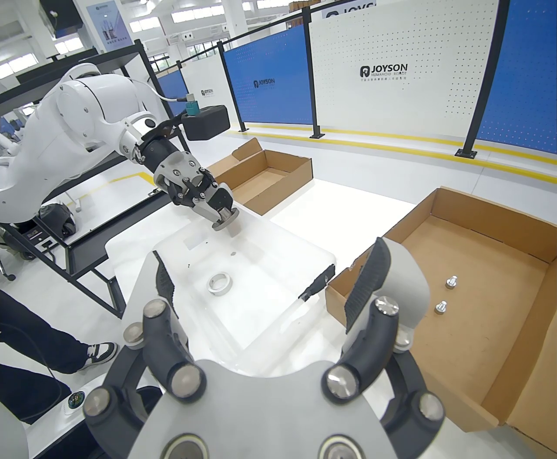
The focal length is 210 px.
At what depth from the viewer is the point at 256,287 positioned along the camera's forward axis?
400 millimetres

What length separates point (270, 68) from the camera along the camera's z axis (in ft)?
7.821

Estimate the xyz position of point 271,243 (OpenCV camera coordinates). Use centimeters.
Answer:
(0.2, 2.7, 43.6)

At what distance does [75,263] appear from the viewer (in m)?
0.934

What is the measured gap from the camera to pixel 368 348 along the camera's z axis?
6.4cm

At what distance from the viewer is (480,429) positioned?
17.8 cm

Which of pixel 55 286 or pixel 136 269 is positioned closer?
pixel 136 269

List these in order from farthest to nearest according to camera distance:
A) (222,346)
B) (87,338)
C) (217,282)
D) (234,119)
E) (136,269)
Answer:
(234,119) → (87,338) → (136,269) → (217,282) → (222,346)

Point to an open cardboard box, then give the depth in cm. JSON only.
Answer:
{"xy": [491, 217], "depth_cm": 33.2}

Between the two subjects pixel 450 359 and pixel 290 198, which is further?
pixel 290 198

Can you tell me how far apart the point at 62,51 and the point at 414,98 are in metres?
5.485

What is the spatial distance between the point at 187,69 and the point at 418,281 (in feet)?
15.541

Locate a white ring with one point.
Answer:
(219, 283)

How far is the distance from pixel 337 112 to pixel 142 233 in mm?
2263

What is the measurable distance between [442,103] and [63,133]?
86.50 inches

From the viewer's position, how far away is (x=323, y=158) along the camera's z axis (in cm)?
215.0

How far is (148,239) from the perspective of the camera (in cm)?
60.5

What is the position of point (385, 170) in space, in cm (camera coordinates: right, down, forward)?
(98.5, -51.6, 174.3)

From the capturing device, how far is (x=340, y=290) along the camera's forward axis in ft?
1.041
